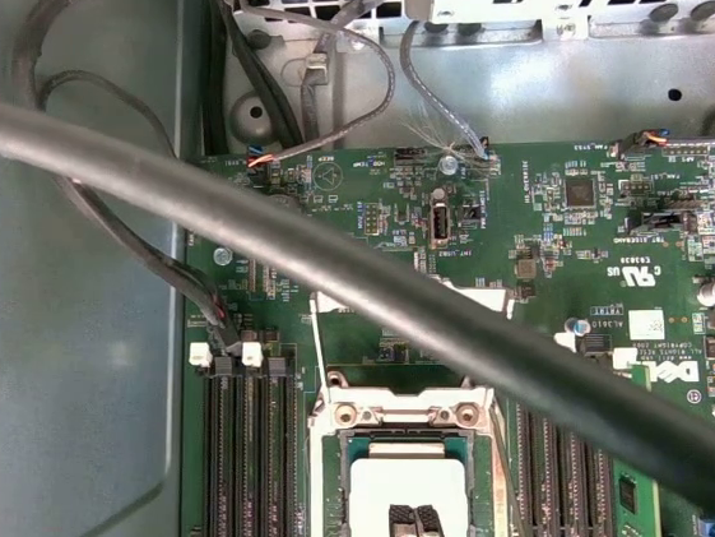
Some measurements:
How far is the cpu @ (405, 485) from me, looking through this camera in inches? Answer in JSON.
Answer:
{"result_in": 7.3}
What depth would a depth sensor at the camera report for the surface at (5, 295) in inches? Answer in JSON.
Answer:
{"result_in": 4.5}
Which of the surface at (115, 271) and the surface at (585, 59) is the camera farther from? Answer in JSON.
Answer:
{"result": "surface at (585, 59)"}
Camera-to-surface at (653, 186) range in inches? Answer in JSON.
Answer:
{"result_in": 8.0}
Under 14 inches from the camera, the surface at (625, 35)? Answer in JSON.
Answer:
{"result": true}
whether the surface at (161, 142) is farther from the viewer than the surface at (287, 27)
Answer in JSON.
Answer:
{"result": false}
